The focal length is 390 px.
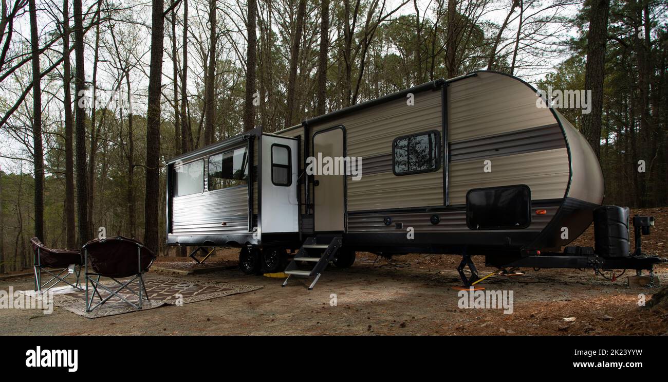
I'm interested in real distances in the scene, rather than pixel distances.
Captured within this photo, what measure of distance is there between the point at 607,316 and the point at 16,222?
121 ft

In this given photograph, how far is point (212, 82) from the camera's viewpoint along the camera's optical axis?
15922 mm

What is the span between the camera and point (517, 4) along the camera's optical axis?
1477 centimetres

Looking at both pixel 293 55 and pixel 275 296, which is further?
pixel 293 55

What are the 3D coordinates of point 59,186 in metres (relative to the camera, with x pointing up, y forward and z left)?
(0.27, 25.56, 17.90)

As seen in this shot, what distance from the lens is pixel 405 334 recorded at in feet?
11.3

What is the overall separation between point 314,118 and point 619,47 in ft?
67.9

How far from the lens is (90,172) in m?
19.8

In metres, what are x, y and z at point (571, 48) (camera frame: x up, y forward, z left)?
(5.84, 16.09, -9.73)

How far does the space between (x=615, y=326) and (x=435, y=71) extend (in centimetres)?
1829

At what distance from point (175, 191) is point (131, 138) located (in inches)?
382

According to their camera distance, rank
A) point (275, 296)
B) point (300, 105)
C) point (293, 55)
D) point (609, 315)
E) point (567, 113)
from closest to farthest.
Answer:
point (609, 315), point (275, 296), point (293, 55), point (300, 105), point (567, 113)

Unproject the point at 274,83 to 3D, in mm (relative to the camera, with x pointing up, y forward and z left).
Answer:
(5456, 19922, 3015)

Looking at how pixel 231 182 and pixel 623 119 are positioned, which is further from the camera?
pixel 623 119

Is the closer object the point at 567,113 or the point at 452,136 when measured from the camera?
the point at 452,136

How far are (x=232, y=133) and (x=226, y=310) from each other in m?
17.4

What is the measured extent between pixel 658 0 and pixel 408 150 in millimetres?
18712

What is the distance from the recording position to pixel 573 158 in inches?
179

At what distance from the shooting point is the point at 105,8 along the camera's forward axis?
9648 millimetres

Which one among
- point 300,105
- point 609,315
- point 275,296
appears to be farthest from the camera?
point 300,105

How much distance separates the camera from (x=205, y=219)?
29.4ft

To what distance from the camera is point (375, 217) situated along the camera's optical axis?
21.2 feet

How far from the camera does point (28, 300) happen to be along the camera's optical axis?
5.90 meters
